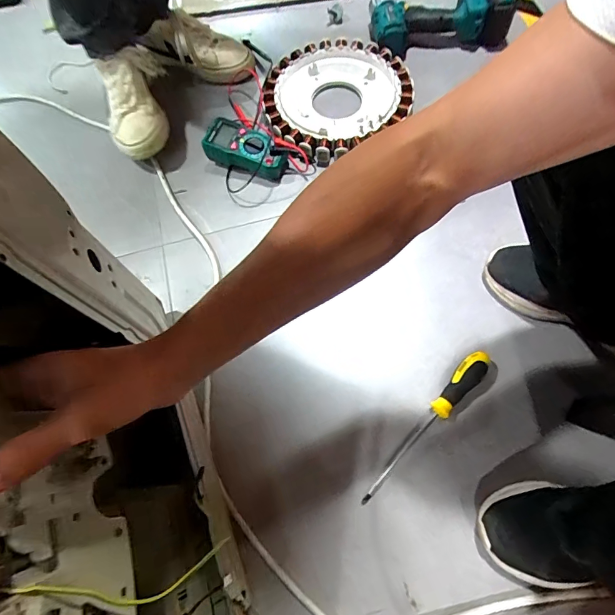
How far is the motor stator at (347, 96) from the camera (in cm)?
75.7
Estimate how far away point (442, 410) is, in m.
0.509
